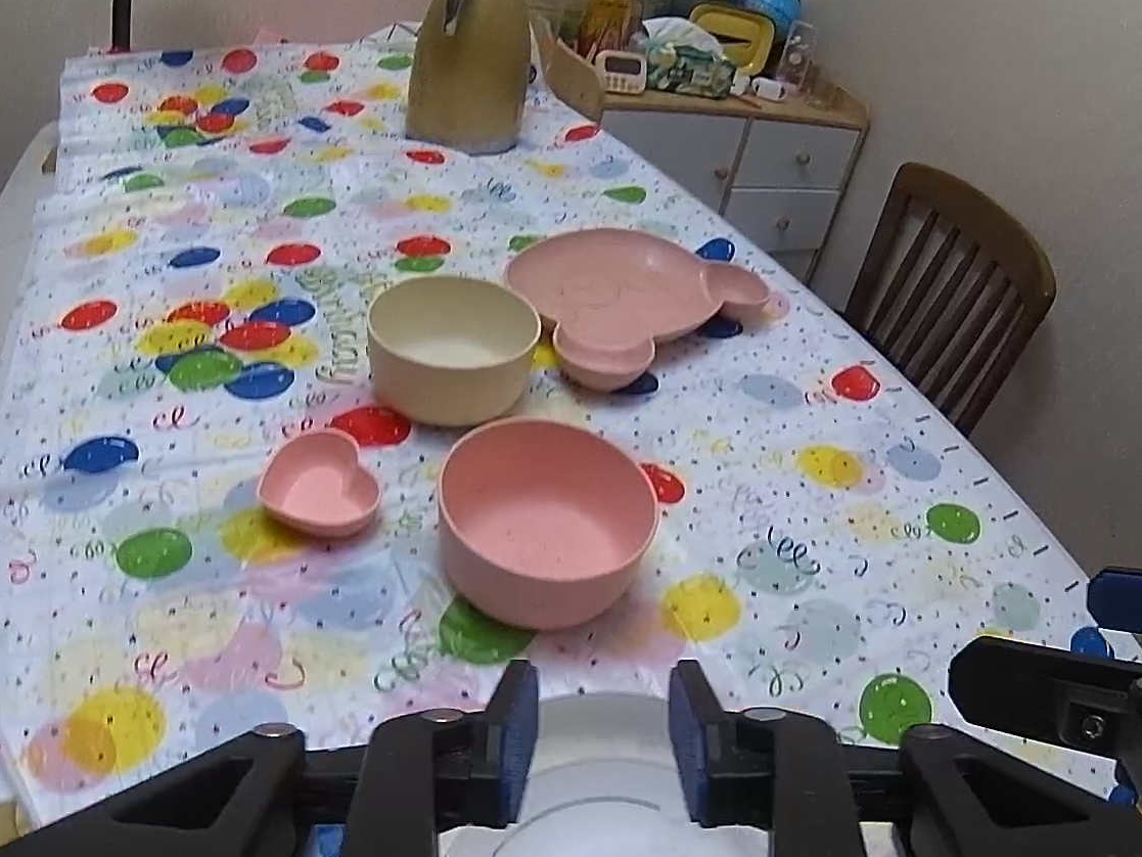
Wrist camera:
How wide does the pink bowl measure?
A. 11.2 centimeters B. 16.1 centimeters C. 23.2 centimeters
A. 11.2 centimeters
